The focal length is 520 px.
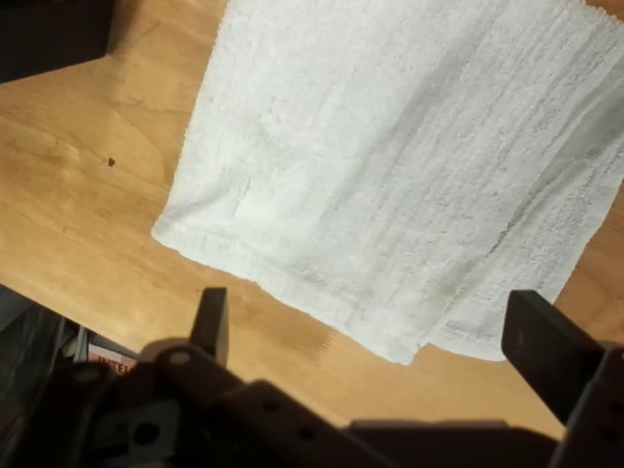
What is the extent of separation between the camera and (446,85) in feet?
0.848

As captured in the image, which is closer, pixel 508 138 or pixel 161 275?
pixel 508 138

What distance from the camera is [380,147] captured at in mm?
276

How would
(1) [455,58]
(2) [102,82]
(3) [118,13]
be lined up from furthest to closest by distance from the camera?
(2) [102,82], (3) [118,13], (1) [455,58]

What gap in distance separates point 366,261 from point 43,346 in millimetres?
1517

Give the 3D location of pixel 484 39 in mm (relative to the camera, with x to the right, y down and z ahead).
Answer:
(79, -90, 248)

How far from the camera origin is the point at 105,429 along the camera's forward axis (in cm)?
9.8

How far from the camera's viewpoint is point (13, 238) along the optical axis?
379 mm

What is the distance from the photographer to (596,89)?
0.816 ft

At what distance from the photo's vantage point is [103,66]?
0.979 ft

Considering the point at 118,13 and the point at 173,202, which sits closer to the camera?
the point at 118,13

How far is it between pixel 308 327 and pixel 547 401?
0.222 meters

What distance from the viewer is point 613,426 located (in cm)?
9.1

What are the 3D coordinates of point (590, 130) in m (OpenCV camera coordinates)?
(0.132, -0.049, 0.260)

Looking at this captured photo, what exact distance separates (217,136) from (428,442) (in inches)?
9.02

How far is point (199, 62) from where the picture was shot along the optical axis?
286mm

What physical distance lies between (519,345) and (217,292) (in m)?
0.089

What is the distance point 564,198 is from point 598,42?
76 millimetres

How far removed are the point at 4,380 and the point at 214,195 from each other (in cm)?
132.0

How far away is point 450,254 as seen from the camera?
29.5cm

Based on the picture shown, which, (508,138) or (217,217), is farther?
(217,217)

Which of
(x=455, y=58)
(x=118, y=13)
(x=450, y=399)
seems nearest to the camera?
(x=455, y=58)

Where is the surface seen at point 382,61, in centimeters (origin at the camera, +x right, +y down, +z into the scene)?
(3.4, -8.5, 25.9)
